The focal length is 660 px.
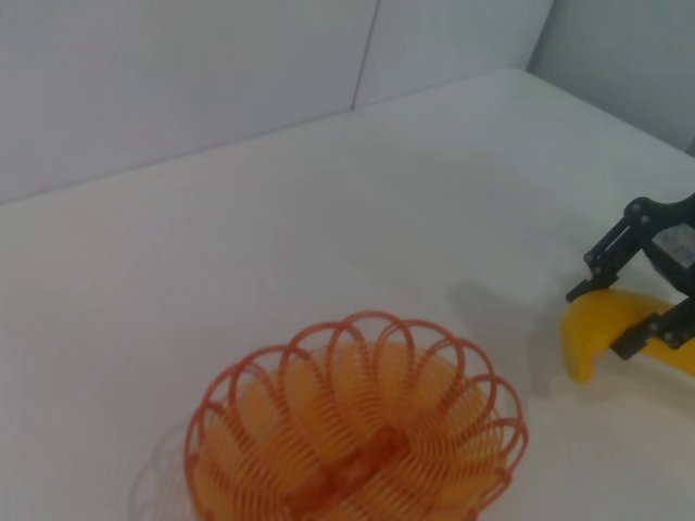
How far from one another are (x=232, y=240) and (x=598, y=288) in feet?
0.833

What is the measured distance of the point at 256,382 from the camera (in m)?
0.340

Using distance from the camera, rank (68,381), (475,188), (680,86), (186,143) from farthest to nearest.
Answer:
(680,86), (475,188), (186,143), (68,381)

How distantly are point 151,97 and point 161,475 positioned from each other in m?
0.283

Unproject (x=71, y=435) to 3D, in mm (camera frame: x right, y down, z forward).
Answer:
(-133, 85, 330)

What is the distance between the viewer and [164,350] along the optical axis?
38.7 cm

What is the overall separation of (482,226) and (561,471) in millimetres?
246

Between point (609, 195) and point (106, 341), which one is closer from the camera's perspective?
point (106, 341)

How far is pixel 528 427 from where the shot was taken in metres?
0.398

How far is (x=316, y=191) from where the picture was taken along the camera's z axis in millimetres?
560

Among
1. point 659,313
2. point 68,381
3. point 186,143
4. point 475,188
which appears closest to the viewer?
point 68,381

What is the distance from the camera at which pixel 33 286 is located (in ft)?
1.329

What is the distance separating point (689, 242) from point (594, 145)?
0.404m

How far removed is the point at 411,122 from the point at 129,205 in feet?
1.112

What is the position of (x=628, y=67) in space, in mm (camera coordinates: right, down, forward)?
(369, -252, 858)

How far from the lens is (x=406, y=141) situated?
0.670 meters

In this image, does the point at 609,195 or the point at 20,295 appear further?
the point at 609,195

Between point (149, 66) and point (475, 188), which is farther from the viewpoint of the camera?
point (475, 188)

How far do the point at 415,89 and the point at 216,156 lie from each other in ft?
0.952

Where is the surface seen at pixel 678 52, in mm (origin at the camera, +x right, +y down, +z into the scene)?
(411, -258, 812)

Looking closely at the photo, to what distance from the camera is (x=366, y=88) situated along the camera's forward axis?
0.681 metres

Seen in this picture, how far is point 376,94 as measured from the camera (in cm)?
70.2

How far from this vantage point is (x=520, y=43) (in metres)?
0.888
